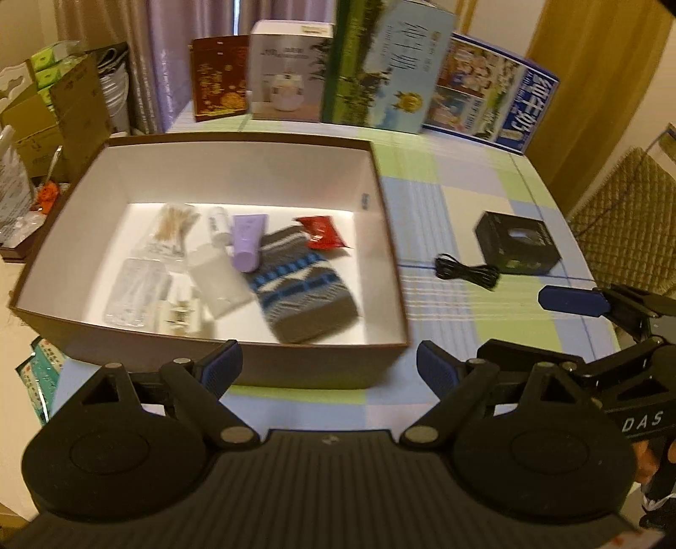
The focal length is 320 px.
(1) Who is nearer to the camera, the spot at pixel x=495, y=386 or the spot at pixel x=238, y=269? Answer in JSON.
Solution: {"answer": "spot at pixel x=495, y=386"}
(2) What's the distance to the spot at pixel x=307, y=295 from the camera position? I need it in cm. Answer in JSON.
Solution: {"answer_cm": 31.9}
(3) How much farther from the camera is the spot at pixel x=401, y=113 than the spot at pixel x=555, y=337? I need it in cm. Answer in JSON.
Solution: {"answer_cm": 19.3}
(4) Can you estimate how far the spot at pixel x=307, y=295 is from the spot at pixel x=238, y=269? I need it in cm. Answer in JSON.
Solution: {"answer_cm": 7.7}
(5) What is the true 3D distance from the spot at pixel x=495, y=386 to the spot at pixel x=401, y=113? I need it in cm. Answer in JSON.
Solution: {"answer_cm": 58.1}
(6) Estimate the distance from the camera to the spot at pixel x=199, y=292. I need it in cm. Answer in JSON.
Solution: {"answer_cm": 32.9}
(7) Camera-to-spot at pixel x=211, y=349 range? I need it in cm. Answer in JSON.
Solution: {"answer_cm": 19.6}
